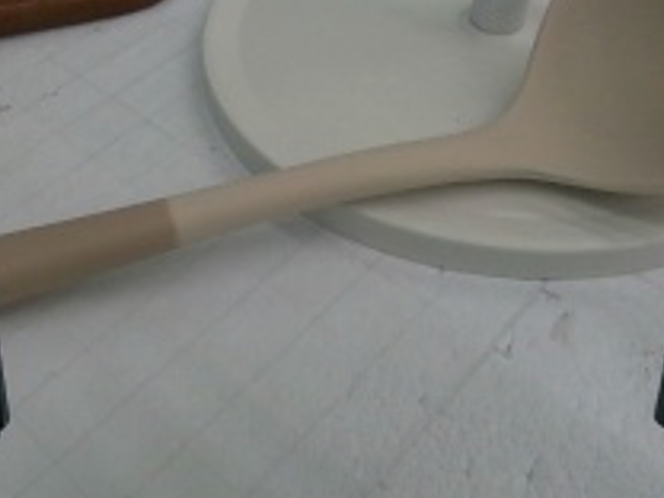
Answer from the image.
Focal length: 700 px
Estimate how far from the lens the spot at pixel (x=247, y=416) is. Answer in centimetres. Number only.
16.8
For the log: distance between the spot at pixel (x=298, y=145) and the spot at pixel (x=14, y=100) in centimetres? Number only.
11.2
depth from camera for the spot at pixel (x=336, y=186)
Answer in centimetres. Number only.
18.7
